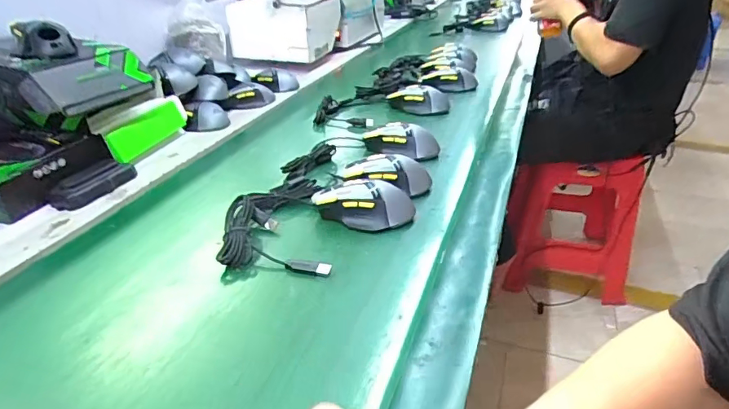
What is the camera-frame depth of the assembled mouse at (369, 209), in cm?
57.6
